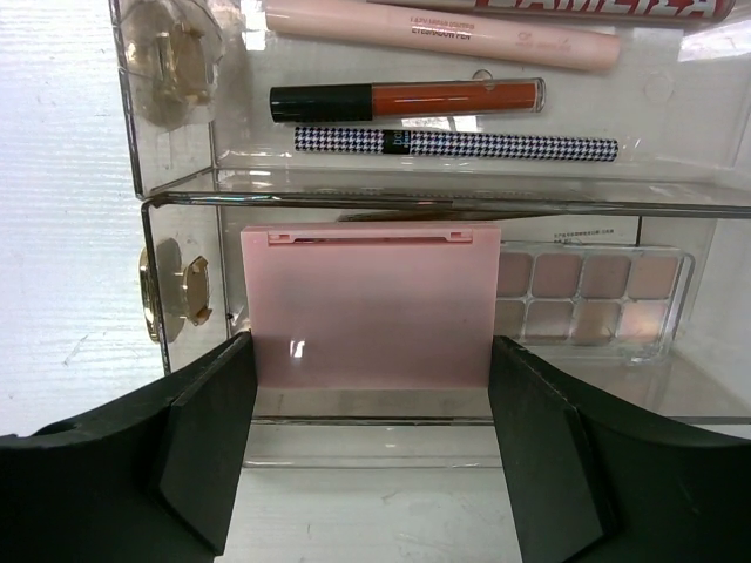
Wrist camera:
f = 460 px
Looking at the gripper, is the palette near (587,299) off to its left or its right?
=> right
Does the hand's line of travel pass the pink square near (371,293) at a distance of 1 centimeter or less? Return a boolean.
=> false
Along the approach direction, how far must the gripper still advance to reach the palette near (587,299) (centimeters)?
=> 4.0 centimeters
